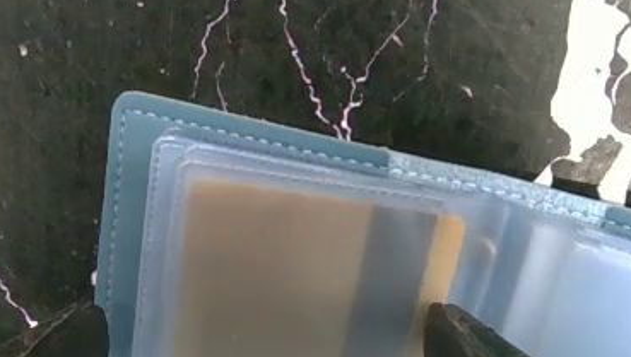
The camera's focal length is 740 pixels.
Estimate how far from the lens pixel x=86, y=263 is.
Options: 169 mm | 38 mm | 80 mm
169 mm
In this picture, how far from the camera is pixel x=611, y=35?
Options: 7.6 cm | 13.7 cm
13.7 cm
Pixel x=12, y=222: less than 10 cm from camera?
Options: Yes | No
No
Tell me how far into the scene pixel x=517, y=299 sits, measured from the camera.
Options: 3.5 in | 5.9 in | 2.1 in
5.9 in
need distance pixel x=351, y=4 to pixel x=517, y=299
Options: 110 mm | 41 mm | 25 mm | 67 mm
67 mm
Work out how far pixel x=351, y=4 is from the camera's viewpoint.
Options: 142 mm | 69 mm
142 mm
